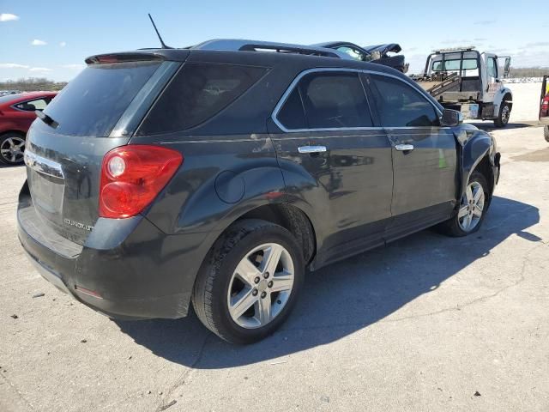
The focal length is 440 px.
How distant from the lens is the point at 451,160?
14.2 feet

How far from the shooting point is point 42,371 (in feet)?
8.61

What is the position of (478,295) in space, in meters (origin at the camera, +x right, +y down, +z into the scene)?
(1.61, 0.71, 3.51)

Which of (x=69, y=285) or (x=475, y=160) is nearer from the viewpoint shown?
(x=69, y=285)

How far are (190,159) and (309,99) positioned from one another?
1126mm

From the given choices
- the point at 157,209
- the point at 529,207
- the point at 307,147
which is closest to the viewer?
the point at 157,209

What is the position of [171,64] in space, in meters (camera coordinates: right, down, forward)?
(-0.59, -0.81, 2.55)

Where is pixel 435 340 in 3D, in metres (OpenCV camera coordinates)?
(1.05, 0.88, 2.90)

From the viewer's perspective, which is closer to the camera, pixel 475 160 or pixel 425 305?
pixel 425 305

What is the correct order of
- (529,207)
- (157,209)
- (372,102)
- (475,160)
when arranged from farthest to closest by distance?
(529,207), (475,160), (372,102), (157,209)

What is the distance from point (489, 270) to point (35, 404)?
3.61 meters

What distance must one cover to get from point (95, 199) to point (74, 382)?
1068 mm

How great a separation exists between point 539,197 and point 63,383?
21.1 ft

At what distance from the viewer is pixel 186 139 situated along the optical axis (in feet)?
8.05

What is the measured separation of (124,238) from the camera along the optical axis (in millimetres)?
2268

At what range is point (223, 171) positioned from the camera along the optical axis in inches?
99.8

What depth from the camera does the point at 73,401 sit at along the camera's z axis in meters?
2.38

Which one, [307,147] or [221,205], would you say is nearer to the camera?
[221,205]

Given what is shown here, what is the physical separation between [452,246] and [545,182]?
3.86 meters

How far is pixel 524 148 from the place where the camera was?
10789mm

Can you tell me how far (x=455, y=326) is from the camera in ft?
10.0

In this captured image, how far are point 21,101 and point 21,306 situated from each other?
798 centimetres

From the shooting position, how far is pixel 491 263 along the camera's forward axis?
412cm
